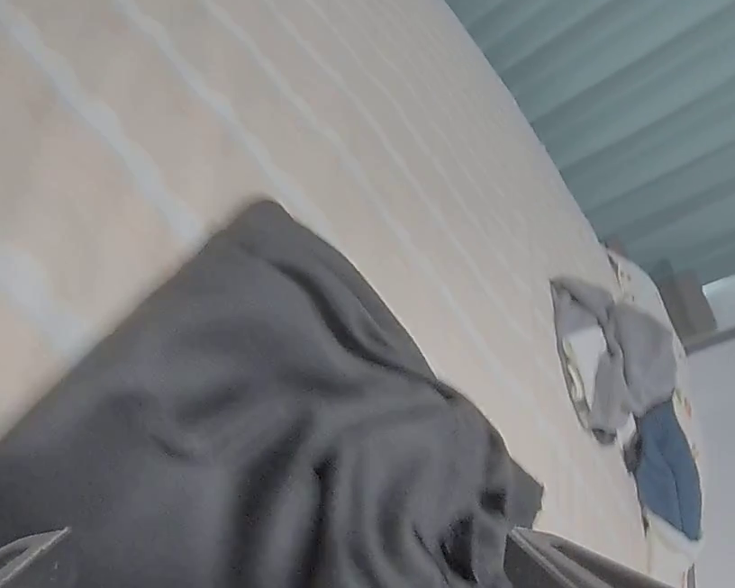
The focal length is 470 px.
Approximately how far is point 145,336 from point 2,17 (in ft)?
0.528

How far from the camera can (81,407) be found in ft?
0.384

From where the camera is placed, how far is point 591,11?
126.7 cm

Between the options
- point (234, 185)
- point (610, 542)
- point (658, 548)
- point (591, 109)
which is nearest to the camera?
point (234, 185)

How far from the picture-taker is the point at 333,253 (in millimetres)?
239

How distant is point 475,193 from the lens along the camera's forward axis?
52.9 centimetres

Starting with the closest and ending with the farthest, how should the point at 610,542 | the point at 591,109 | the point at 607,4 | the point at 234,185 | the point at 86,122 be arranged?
the point at 86,122
the point at 234,185
the point at 610,542
the point at 607,4
the point at 591,109

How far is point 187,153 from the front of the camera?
0.206m

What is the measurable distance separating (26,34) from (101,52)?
3.7 centimetres

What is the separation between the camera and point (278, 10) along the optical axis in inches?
13.46

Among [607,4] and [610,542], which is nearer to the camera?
[610,542]

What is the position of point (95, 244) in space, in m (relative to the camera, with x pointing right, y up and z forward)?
(-0.097, 0.019, 0.150)

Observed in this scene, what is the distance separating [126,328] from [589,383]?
1.756ft

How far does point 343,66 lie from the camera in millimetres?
390

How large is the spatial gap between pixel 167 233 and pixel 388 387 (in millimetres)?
124

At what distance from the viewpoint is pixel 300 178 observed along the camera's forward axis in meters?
0.270

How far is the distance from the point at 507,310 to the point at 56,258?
1.347ft

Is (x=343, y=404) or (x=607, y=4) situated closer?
(x=343, y=404)

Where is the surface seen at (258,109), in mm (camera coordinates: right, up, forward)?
(-63, 112, 266)

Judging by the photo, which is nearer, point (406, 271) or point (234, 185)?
point (234, 185)

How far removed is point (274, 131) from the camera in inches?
10.55

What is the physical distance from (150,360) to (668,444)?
0.816m

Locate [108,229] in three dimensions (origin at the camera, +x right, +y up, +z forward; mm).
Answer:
(-96, 25, 157)
